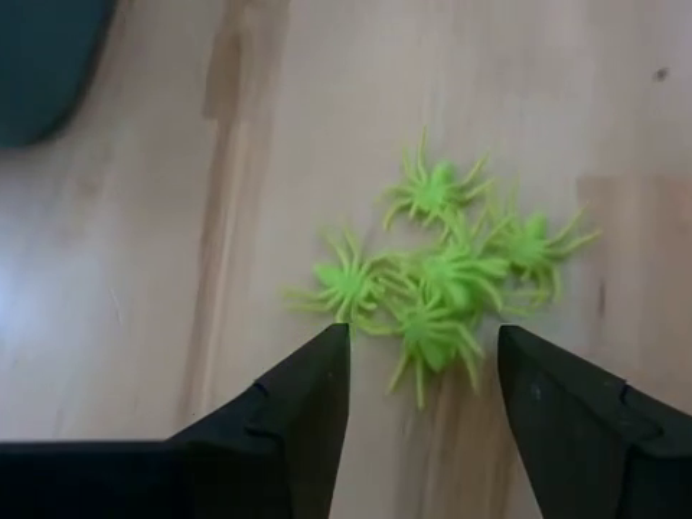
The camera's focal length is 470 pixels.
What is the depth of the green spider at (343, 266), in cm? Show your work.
Real size ≈ 2.1 cm
Opposite edges: (329, 312), (354, 236)
Size in pixels = √((354 - 329)² + (312 - 236)²) = 80 px
Depth = focal length × real size / size in pixels = 470 × 2.1 / 80 = 12.3 cm
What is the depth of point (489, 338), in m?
0.12
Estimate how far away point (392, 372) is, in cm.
11.7
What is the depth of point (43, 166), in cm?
14.2
